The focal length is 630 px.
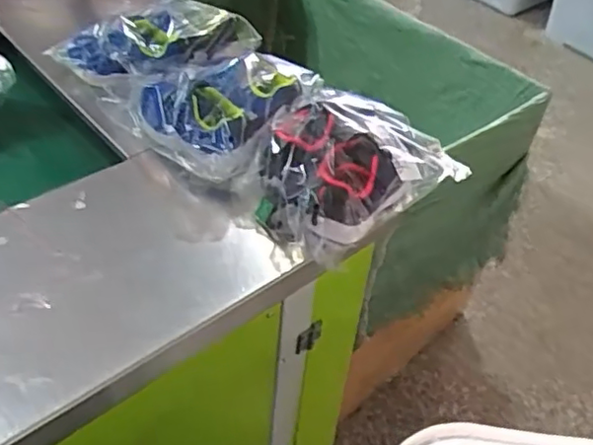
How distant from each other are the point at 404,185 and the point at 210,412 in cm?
36.1

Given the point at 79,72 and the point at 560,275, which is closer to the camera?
the point at 79,72

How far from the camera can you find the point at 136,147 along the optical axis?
0.739 metres

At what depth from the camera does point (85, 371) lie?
1.714 feet

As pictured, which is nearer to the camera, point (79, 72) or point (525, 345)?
point (79, 72)

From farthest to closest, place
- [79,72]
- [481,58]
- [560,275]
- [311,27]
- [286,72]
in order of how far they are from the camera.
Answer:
[560,275] > [311,27] > [481,58] > [79,72] > [286,72]

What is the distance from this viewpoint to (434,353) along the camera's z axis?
141.4 cm

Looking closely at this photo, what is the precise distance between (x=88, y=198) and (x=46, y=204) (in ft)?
0.135

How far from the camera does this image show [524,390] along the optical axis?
4.541 feet

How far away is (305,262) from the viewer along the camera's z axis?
2.060ft

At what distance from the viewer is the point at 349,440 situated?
125.4 cm

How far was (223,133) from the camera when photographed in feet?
2.207

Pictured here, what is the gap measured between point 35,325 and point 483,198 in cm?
75.8

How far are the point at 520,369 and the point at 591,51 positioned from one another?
1519 mm

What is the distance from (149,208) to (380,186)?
24.2 cm

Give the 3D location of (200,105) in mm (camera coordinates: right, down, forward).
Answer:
(-104, -128, 692)

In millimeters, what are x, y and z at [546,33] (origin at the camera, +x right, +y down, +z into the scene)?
(1017, -772, 2521)

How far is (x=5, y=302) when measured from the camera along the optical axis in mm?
575

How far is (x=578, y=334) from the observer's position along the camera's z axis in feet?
4.895

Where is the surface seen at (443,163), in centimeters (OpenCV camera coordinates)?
(16.0, -6.4, 67.7)

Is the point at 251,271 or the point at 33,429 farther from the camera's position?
the point at 251,271

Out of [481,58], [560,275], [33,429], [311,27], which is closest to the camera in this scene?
[33,429]

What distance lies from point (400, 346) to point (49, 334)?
0.825 m
